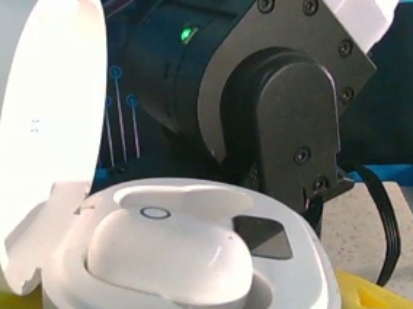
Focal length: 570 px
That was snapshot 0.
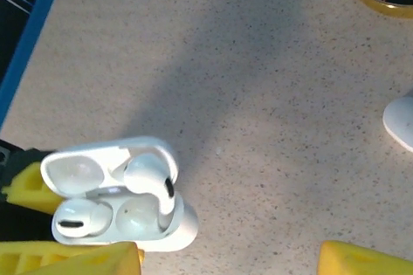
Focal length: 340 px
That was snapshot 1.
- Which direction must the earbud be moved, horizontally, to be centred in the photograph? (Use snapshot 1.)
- Right.
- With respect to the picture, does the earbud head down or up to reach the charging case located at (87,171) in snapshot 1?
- Up.
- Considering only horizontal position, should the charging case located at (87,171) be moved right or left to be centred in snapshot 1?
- Right.
